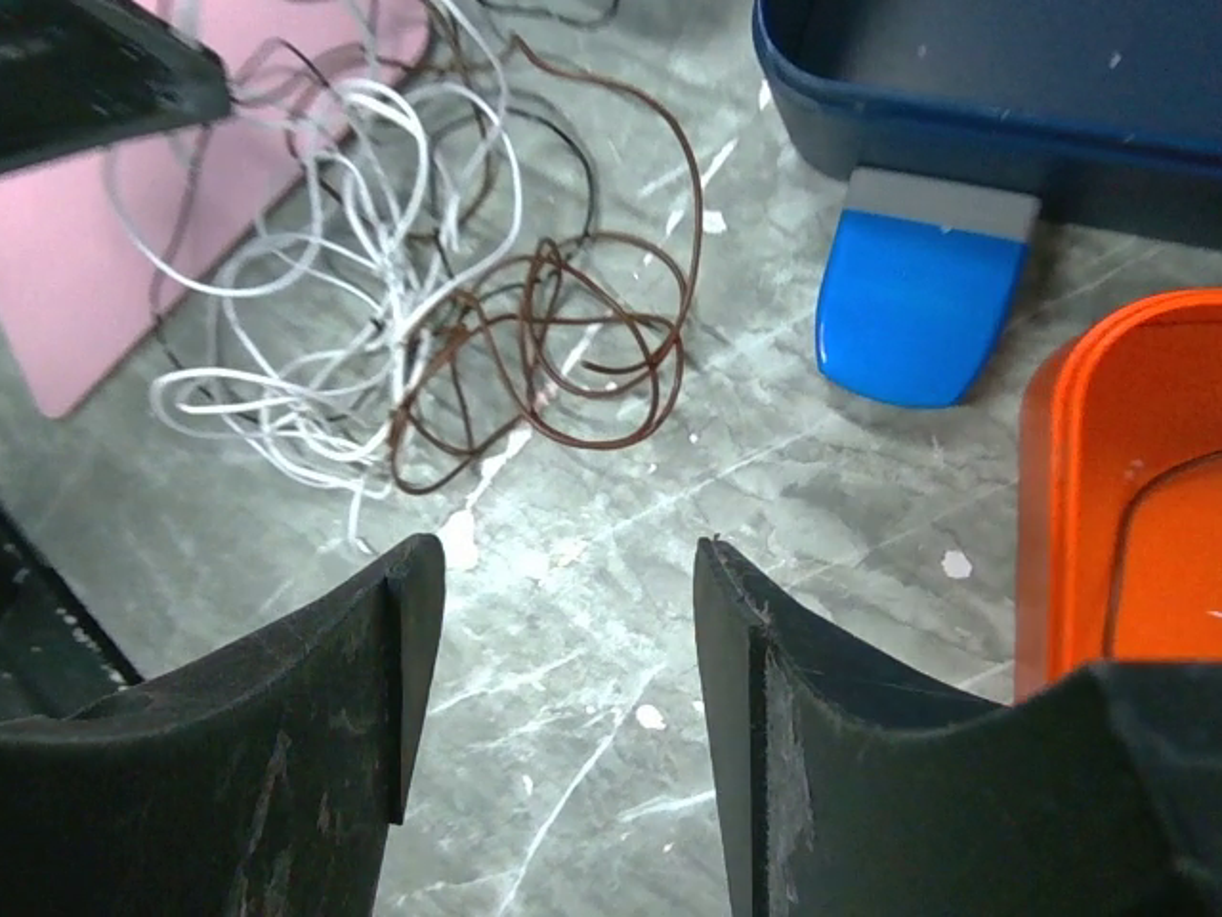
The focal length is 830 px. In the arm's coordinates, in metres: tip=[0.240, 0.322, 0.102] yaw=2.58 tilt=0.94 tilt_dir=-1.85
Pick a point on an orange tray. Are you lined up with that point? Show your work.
Orange tray: pixel (1211, 371)
Spot straight below the gripper: (695, 527)
Offset right in the picture ≈ 0.123 m
Offset up in the picture ≈ 0.039 m
Picture right, in the arm's axes = (cos(yaw), sin(yaw)) = (cos(2.58), sin(2.58)) = (-0.846, 0.533)
Picture up, in the arm's axes = (-sin(yaw), cos(yaw)) = (-0.533, -0.846)
Move = offset right · picture right + offset up · picture up = 0.123 · (-0.846, 0.533) + 0.039 · (-0.533, -0.846) = (-0.125, 0.033) m
New position = tip + move = (0.240, 0.322) + (-0.125, 0.033) = (0.115, 0.355) m
Length of the move = √((-0.125)² + 0.033²) = 0.129 m
Lined up (within 0.02 m)? 0.129 ≥ 0.02, so no
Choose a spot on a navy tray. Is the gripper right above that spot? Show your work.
Navy tray: pixel (1188, 115)
Spot straight below the gripper: (695, 527)
Offset right in the picture ≈ 0.119 m
Offset up in the picture ≈ 0.098 m
Picture right, in the arm's axes = (cos(yaw), sin(yaw)) = (cos(2.58), sin(2.58)) = (-0.846, 0.533)
Picture up, in the arm's axes = (-sin(yaw), cos(yaw)) = (-0.533, -0.846)
Move = offset right · picture right + offset up · picture up = 0.119 · (-0.846, 0.533) + 0.098 · (-0.533, -0.846) = (-0.153, -0.019) m
New position = tip + move = (0.240, 0.322) + (-0.153, -0.019) = (0.087, 0.303) m
Length of the move = √((-0.153)² + (-0.019)²) = 0.154 m
Lined up (within 0.02 m)? 0.154 ≥ 0.02, so no
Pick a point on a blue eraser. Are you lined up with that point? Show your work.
Blue eraser: pixel (930, 247)
Spot straight below the gripper: (695, 527)
Offset right in the picture ≈ 0.063 m
Offset up in the picture ≈ 0.068 m
Picture right, in the arm's axes = (cos(yaw), sin(yaw)) = (cos(2.58), sin(2.58)) = (-0.846, 0.533)
Picture up, in the arm's axes = (-sin(yaw), cos(yaw)) = (-0.533, -0.846)
Move = offset right · picture right + offset up · picture up = 0.063 · (-0.846, 0.533) + 0.068 · (-0.533, -0.846) = (-0.090, -0.024) m
New position = tip + move = (0.240, 0.322) + (-0.090, -0.024) = (0.150, 0.298) m
Length of the move = √((-0.090)² + (-0.024)²) = 0.093 m
Lined up (within 0.02 m)? 0.093 ≥ 0.02, so no
